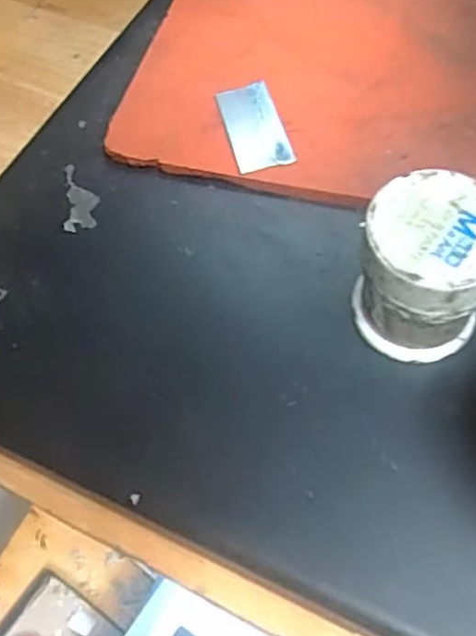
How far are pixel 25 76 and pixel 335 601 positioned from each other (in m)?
0.240

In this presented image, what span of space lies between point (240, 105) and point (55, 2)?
14.2cm

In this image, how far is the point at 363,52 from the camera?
0.760 ft

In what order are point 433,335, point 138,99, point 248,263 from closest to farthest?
point 433,335
point 248,263
point 138,99

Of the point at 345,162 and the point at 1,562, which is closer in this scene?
the point at 345,162

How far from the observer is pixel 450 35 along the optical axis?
232 mm

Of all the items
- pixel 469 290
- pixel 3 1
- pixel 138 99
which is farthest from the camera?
pixel 3 1

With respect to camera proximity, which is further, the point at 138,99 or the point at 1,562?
the point at 1,562

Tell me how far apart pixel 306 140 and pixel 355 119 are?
0.018 meters

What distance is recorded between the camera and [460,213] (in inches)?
6.13

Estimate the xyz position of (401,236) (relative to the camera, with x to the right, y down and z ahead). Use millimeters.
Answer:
(38, -19, 154)

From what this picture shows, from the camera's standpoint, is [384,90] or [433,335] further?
[384,90]

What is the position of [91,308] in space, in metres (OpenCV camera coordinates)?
(-0.045, -0.003, 0.205)

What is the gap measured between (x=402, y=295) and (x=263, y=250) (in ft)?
0.202

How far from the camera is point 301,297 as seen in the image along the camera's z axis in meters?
0.200

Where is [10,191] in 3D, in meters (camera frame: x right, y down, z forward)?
(-0.077, -0.043, 0.226)

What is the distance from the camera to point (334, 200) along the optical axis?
0.209 metres

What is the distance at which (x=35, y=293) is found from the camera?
0.206 m

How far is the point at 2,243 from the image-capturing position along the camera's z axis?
21.4 centimetres

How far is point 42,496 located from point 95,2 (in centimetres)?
22.7

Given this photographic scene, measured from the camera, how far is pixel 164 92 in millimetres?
232

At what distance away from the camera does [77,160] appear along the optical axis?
0.749ft

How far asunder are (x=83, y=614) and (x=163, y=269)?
0.437 meters
